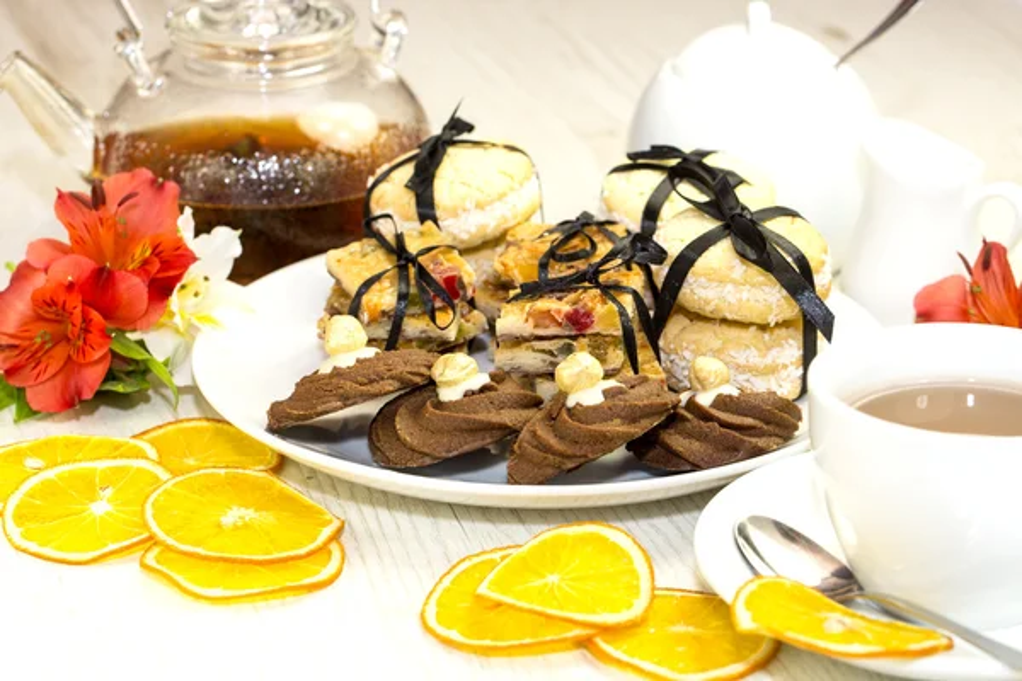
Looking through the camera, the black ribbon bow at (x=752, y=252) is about seven hundred sixty-three millimetres away.
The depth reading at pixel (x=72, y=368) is seven hundred eighty-eight millimetres.
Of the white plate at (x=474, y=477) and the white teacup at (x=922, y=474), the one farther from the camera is the white plate.
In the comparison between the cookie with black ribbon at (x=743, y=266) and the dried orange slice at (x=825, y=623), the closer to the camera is the dried orange slice.
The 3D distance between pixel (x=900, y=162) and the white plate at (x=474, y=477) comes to two hundred thirty-five millimetres.
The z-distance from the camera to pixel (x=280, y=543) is seven hundred four millimetres.
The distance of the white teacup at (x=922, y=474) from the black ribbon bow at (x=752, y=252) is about one hundred sixty millimetres.
